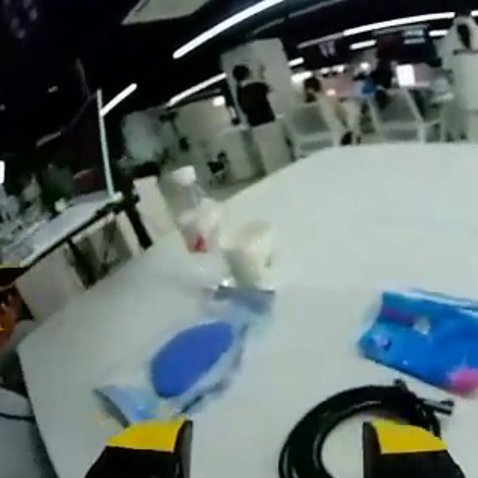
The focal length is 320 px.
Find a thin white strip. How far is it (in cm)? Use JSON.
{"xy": [259, 6], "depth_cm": 326.9}
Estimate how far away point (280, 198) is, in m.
0.75
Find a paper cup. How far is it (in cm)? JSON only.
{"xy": [245, 247], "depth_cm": 36.9}
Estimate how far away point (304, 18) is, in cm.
392.7
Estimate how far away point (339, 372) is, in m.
0.27
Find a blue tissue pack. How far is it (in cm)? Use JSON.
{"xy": [440, 339], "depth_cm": 24.7}
